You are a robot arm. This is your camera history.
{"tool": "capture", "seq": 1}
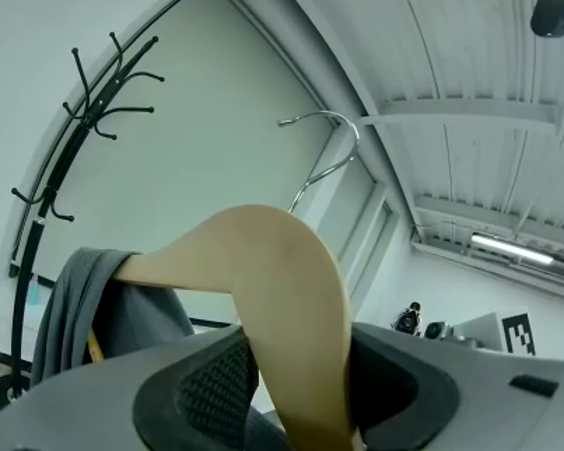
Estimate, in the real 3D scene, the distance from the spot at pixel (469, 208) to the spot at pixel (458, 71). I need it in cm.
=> Approximately 202 centimetres
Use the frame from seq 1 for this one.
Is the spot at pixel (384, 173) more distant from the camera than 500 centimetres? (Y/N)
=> N
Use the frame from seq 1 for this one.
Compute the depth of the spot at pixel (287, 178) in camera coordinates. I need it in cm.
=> Approximately 168 centimetres
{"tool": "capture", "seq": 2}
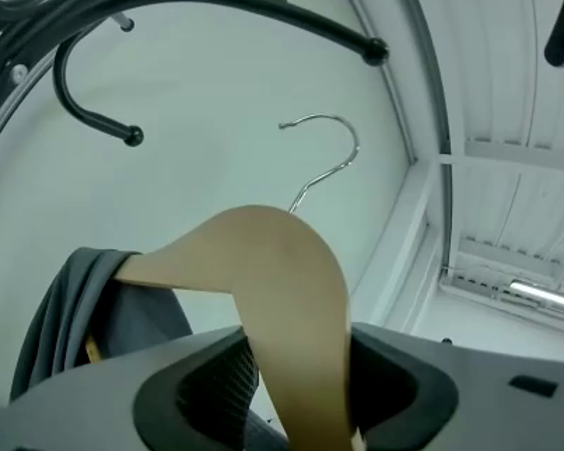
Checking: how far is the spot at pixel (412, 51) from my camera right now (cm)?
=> Approximately 80 centimetres
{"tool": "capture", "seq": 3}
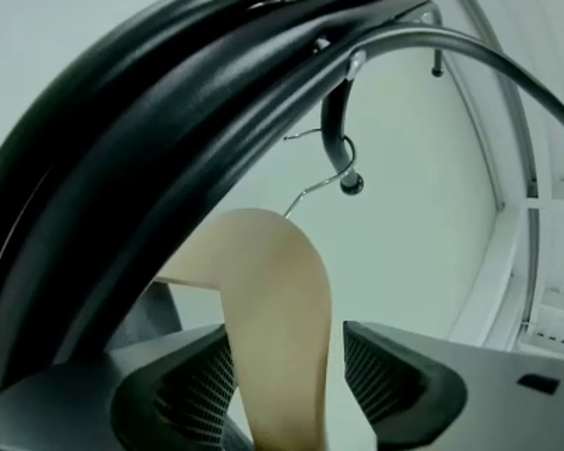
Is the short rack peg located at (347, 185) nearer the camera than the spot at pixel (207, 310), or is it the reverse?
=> The short rack peg located at (347, 185)
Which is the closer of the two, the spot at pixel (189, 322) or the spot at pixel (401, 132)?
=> The spot at pixel (189, 322)
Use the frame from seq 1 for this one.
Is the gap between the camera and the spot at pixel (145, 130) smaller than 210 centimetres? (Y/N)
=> Y
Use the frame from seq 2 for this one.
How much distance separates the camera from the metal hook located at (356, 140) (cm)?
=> Approximately 86 centimetres
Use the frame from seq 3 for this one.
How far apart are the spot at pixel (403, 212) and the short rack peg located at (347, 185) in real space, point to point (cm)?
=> Approximately 59 centimetres
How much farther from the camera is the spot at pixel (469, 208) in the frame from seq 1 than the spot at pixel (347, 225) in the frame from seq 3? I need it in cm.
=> 171 centimetres
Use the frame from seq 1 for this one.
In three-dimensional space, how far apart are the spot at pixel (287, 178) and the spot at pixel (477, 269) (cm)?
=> Approximately 403 centimetres
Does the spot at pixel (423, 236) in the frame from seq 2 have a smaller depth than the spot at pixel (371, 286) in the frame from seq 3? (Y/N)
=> N
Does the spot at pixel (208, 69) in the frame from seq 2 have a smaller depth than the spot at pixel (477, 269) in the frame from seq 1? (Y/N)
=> Y
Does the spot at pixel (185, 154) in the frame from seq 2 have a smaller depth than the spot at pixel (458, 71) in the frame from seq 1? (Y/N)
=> Y
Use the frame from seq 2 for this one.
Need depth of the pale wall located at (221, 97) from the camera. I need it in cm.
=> Approximately 50 centimetres
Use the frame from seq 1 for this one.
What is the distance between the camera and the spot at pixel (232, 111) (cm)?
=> Approximately 125 centimetres
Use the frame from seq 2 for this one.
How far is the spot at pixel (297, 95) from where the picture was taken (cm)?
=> Approximately 65 centimetres
